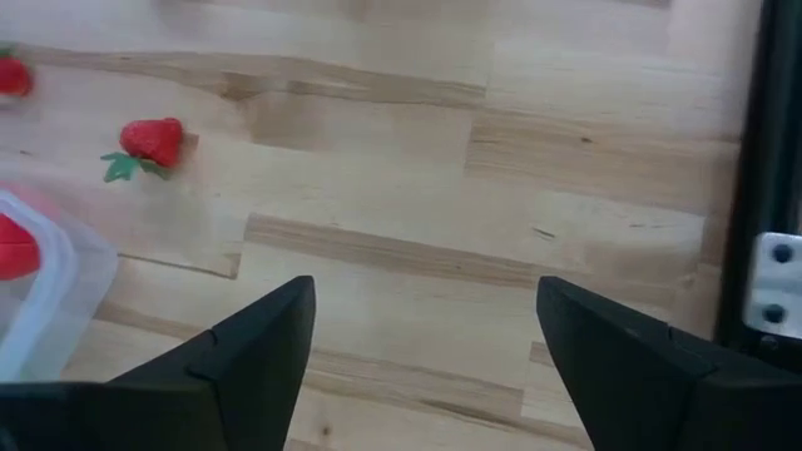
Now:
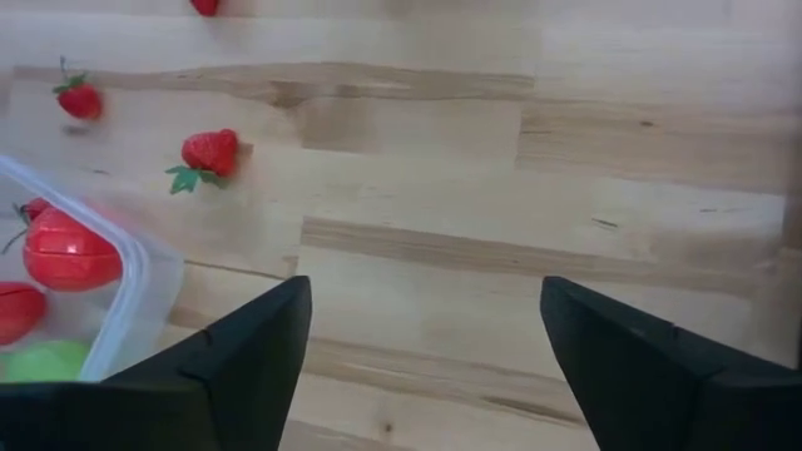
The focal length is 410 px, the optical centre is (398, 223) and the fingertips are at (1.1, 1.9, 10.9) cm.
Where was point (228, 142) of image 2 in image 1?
[172, 131]
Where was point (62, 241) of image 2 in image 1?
out of view
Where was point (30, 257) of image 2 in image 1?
out of view
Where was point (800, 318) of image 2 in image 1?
[713, 328]
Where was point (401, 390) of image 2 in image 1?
[341, 392]
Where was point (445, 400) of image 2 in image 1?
[384, 403]
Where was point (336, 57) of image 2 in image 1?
[291, 52]
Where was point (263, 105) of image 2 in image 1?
[211, 96]
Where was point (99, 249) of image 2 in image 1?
[18, 237]
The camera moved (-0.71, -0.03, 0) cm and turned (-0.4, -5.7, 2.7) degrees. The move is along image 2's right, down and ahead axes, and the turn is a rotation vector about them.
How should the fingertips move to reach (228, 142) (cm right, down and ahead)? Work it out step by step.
Match in image 1: (172, 131)
Lens distortion: small, but the shift is too small to rely on once the turn is undone
Depth ≈ 26.9 cm
Right of the camera = (x - centre x) × depth / focal length = (228 - 398) × 26.9 / 410 = -11.2 cm
Down from the camera = (y - centre y) × depth / focal length = (142 - 223) × 26.9 / 410 = -5.3 cm
Offset = (right, down, depth) - fingertips = (-11.2, -5.3, 26.9) - (1.1, 1.9, 10.9) = (-12.3, -7.2, 16.0) cm
Between the fingers? no
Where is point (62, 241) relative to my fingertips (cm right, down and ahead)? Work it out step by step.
Match in image 1: out of view, so can't triangulate
Depth ≈ 23.7 cm
Right of the camera ≈ -19.7 cm
Down from the camera ≈ 1.0 cm
Offset = (right, down, depth) - fingertips = (-19.7, 1.0, 23.7) - (1.1, 1.9, 10.9) = (-20.8, -0.9, 12.8) cm
Between the fingers? no
